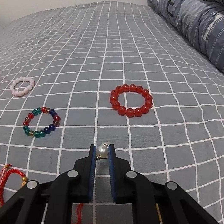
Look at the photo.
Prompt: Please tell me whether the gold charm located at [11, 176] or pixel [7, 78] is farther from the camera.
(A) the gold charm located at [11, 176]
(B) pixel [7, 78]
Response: B

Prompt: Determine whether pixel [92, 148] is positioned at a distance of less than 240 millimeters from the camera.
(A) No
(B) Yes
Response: B

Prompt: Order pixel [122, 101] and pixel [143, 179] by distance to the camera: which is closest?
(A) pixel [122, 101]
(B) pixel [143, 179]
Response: B

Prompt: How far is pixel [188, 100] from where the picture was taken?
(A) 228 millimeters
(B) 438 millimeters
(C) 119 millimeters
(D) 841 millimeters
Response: A

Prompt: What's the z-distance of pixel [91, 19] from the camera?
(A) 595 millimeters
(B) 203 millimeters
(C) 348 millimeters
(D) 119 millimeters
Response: A

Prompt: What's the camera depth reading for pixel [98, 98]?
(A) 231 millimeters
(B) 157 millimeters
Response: A

